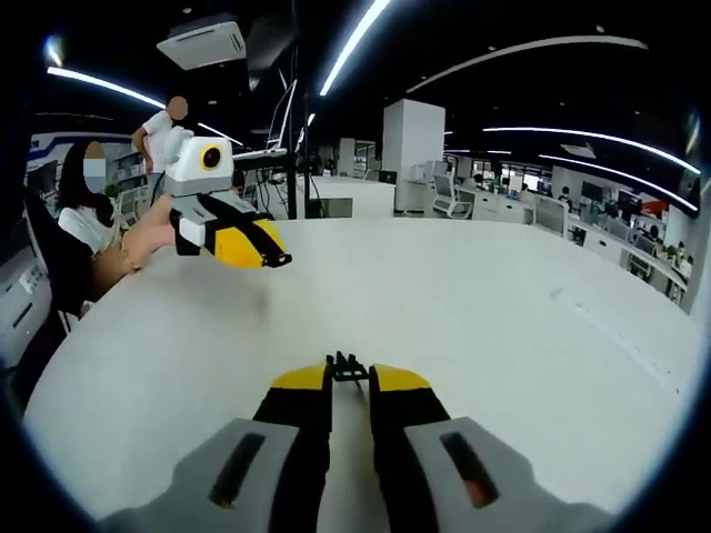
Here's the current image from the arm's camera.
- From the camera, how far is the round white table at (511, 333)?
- 0.17 meters
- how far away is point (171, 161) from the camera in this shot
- 0.19 meters
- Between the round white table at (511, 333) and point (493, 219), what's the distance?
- 2.74 meters
